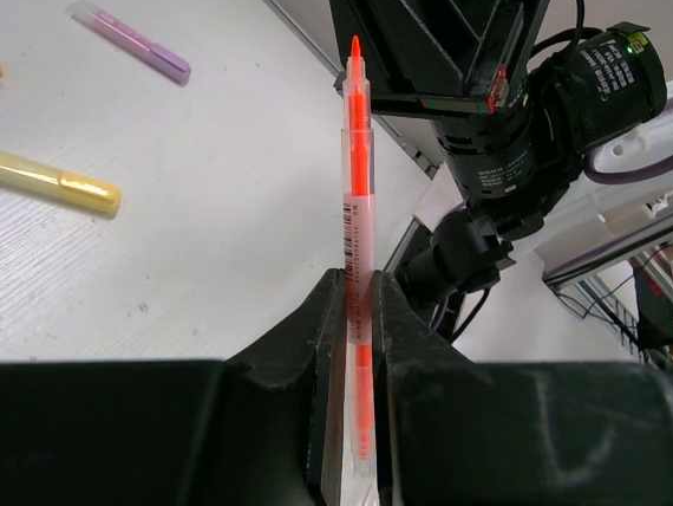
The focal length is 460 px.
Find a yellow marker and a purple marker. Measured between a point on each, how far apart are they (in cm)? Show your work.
Yellow marker: pixel (21, 174), depth ≈ 34.5 cm
Purple marker: pixel (85, 12), depth ≈ 46.4 cm
Offset across the image ≈ 18.1 cm
Depth offset = 46.4 - 34.5 = 11.9 cm
Straight-line distance = sqrt(offset across the image^2 + depth offset^2) = sqrt(18.1^2 + 11.9^2) = 21.7 cm
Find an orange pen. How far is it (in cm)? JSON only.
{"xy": [358, 130], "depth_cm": 13.3}
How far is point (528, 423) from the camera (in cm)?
3.2
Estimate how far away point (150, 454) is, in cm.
3.1
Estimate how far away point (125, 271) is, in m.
0.371
